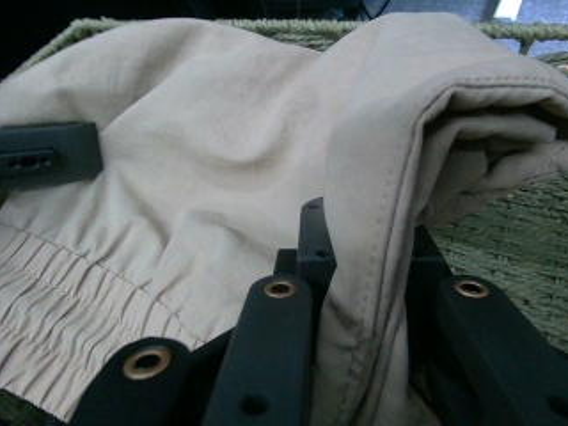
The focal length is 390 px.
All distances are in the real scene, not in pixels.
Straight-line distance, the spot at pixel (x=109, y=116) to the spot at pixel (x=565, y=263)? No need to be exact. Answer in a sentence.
Taking depth into account, the spot at pixel (x=109, y=116) and the spot at pixel (x=565, y=263) are 24 centimeters apart.
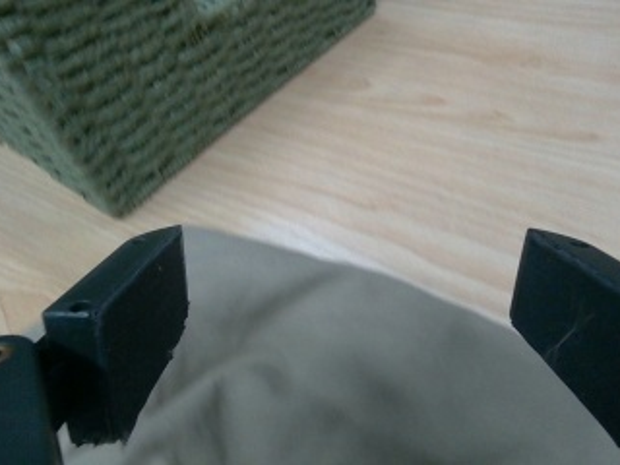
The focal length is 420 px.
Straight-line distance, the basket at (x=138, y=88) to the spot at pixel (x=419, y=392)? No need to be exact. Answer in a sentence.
Taking depth into account, the basket at (x=138, y=88) and the spot at pixel (x=419, y=392) are 18 centimeters apart.
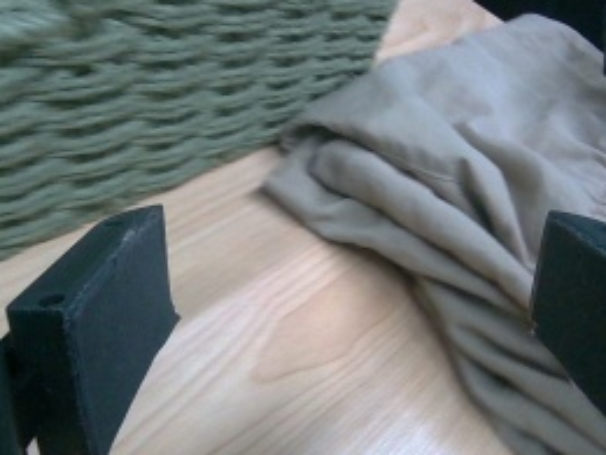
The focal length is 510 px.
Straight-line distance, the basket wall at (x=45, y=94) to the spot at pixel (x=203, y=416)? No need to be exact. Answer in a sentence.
Taking depth into account, the basket wall at (x=45, y=94) and the spot at pixel (x=203, y=416) are 9 centimeters apart.
